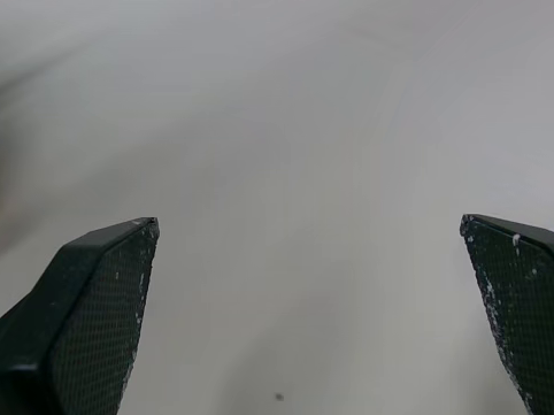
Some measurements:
From the camera, how far is the surface at [501, 307], in cm? Roughly is fine.
Answer: 9 centimetres
At what distance from the camera does the surface at [258, 383] appear, in cm? Roughly is fine.
Answer: 13 centimetres
Please tell me the depth of the surface at [45, 286] as seen from the camera. In cm, please. Roughly is fine.
Answer: 6 centimetres
How far from the surface at [258, 383] is the surface at [112, 393], in cm? Roughly is fine.
Answer: 6 centimetres
